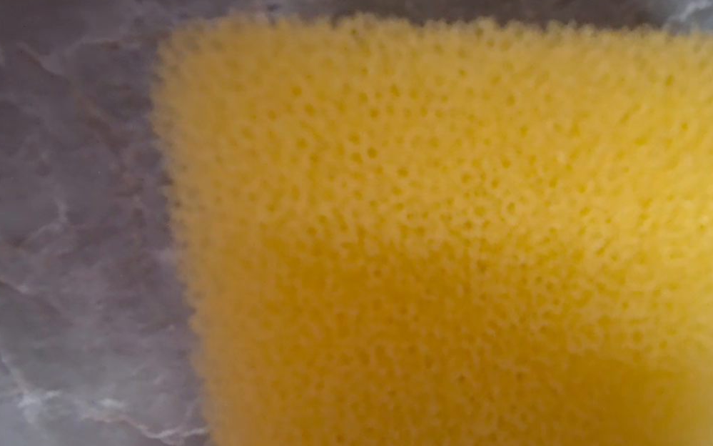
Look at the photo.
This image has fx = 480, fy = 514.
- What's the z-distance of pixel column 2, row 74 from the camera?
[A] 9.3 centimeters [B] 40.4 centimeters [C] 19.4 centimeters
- A
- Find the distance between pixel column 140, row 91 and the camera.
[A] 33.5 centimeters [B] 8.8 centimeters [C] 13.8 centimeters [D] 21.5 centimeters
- B
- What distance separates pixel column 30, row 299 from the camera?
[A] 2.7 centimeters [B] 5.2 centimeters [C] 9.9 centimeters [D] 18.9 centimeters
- C
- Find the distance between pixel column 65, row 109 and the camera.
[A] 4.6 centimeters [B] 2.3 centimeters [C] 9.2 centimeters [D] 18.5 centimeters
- C
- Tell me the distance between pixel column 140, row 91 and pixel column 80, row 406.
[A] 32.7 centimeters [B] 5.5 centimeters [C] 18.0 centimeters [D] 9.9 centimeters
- B
